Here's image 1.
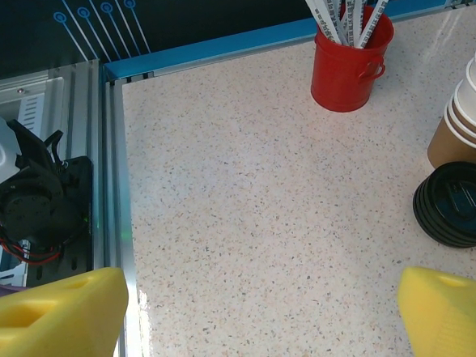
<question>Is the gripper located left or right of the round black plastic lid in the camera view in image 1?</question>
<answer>left</answer>
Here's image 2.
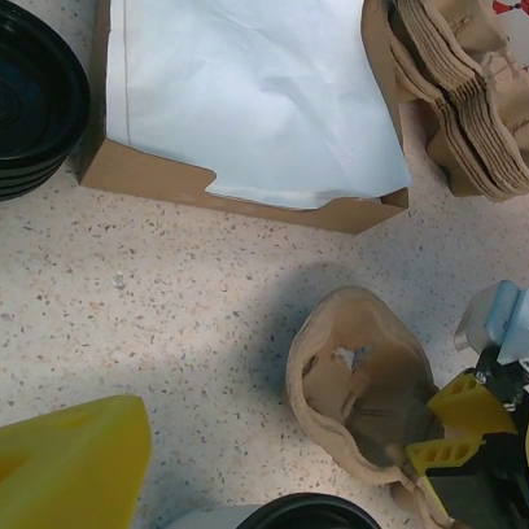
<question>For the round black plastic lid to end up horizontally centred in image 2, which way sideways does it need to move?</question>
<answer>right</answer>
